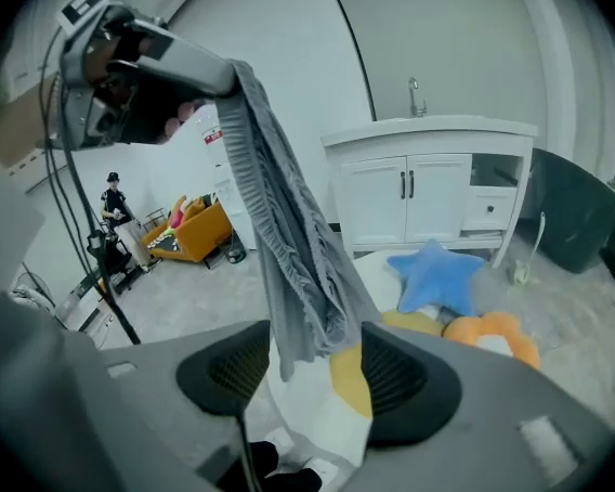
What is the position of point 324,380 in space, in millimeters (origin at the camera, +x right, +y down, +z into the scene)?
(46, 391, 398)

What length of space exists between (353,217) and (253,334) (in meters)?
0.805

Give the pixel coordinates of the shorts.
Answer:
[291,247]

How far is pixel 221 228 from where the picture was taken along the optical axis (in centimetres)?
162.0

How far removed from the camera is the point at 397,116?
83.0cm

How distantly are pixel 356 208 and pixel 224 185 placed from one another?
111.8 centimetres

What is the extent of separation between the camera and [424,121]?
429 mm

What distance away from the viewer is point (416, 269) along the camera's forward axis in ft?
1.678

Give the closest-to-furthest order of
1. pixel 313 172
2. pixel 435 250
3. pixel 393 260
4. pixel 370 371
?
pixel 370 371 < pixel 435 250 < pixel 393 260 < pixel 313 172

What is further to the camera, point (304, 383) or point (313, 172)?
point (313, 172)

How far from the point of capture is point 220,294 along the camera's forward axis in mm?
1212

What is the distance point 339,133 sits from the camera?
1.842 ft

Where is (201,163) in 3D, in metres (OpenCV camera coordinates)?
(-1.169, -0.906, 1.517)

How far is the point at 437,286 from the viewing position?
1.424 ft

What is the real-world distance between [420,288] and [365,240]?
1.456ft

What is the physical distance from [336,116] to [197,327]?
1.733m

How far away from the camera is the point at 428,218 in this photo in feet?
2.203

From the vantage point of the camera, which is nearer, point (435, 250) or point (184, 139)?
point (435, 250)
